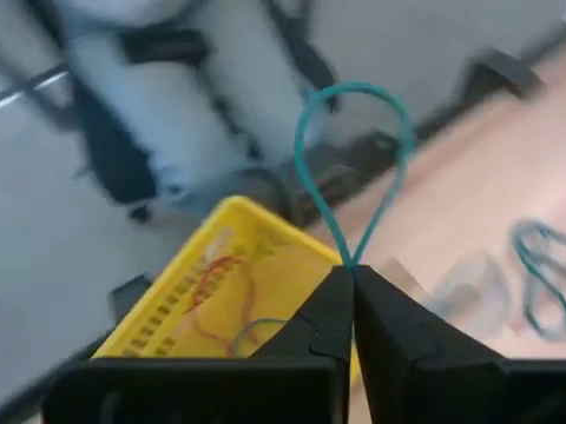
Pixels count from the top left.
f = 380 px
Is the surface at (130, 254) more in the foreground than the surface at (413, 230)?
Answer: No.
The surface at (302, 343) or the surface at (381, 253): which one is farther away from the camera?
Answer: The surface at (381, 253) is deeper.
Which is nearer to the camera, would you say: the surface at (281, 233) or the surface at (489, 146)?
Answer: The nearer one is the surface at (281, 233).
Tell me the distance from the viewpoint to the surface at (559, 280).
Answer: The camera is 24 cm from the surface at (559, 280).
